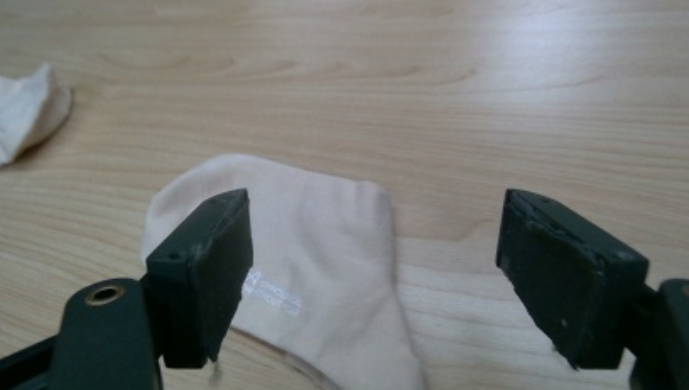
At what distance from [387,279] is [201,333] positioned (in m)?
0.10

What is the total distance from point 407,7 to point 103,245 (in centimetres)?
24.7

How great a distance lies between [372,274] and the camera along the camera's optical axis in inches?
6.47

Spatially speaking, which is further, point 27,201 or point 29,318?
point 27,201

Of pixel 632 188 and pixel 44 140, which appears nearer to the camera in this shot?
pixel 632 188

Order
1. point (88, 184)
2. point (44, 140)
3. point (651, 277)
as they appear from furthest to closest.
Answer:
point (44, 140), point (88, 184), point (651, 277)

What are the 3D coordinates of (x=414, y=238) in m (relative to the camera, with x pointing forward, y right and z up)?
(0.169, 0.032, -0.020)

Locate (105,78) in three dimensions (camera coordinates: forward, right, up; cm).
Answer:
(29.1, -19.1, 9.3)

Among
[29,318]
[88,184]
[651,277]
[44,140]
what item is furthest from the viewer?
[44,140]

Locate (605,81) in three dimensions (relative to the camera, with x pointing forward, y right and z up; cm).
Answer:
(19.2, 13.8, 6.0)

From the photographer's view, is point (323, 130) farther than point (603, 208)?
Yes

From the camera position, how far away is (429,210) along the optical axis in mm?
175

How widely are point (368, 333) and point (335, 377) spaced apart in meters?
0.02

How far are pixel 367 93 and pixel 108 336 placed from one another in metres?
0.19

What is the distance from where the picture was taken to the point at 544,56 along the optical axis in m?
0.21

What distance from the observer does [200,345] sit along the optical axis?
7.0 centimetres

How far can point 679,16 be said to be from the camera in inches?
8.06

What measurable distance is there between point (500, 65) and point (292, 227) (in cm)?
15.2

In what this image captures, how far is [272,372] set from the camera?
0.497ft

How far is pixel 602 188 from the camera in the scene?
0.536 ft

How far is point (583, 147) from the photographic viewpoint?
6.90 inches

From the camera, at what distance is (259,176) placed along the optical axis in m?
0.21

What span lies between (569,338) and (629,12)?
232 mm
